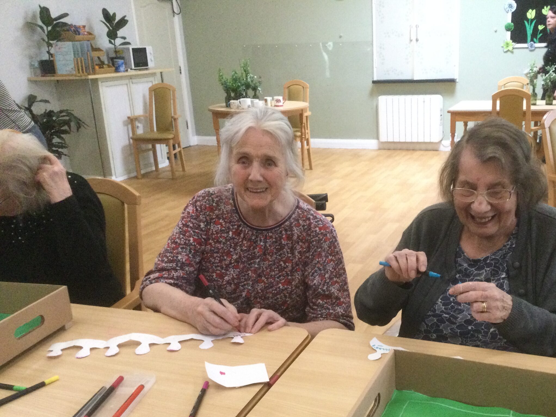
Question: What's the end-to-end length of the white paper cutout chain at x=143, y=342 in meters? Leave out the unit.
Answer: 0.39

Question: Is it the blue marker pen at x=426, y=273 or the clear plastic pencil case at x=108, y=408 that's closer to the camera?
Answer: clear plastic pencil case

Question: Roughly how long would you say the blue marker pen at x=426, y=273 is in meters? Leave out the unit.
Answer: 0.12

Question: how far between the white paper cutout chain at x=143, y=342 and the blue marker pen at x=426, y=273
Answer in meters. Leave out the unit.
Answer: 0.57

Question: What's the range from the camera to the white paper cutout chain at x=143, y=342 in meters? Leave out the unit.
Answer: 1.59

